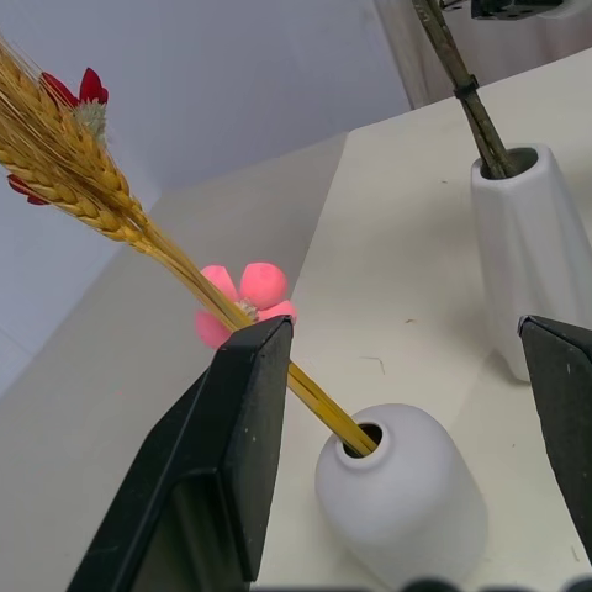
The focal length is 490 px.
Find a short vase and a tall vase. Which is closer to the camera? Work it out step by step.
Short vase: at (398, 493), depth ≈ 21.7 cm
Tall vase: at (537, 252), depth ≈ 26.2 cm
Compare the depths: 21.7 < 26.2
Closer to the camera: short vase
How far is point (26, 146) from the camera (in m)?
0.161
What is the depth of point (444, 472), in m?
0.224
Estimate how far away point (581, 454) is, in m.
0.078
